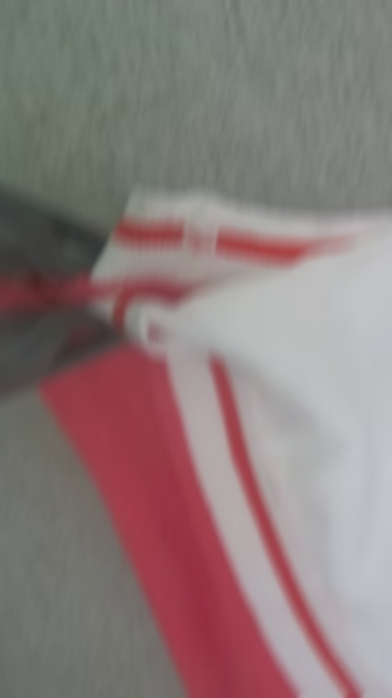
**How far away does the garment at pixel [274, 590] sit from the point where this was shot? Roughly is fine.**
About 0.13 m

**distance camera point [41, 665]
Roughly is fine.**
About 0.15 m

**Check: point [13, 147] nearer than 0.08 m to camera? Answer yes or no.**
No

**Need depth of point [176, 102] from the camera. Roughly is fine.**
About 0.11 m

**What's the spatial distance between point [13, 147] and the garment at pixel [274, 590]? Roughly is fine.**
About 0.13 m

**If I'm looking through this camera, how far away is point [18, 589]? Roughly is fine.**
About 0.15 m

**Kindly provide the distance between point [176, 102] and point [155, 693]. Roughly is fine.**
About 0.16 m

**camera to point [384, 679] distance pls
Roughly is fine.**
About 0.14 m

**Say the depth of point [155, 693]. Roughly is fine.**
About 0.15 m

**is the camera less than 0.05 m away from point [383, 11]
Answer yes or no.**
No

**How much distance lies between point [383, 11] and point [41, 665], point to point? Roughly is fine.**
About 0.19 m

